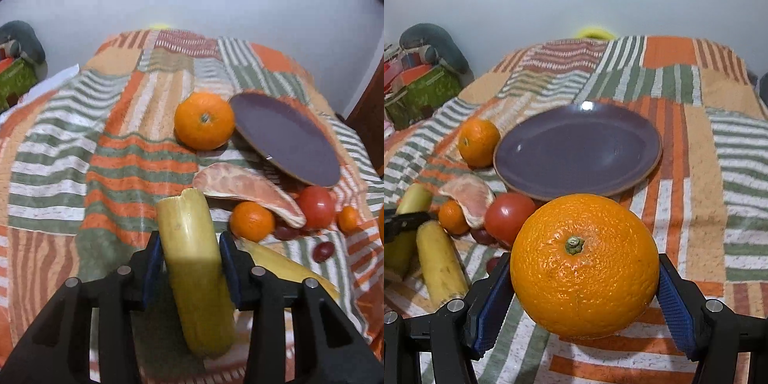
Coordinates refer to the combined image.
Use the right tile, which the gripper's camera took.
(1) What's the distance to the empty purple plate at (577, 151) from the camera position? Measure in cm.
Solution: 27.8 centimeters.
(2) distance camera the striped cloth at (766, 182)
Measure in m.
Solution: 0.195 meters.
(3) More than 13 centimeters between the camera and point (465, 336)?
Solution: Nope.
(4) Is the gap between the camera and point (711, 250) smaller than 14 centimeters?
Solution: Nope.
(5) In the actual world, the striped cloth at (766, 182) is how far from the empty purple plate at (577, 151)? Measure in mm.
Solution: 216 millimeters.
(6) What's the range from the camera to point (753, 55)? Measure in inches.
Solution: 35.6 inches.
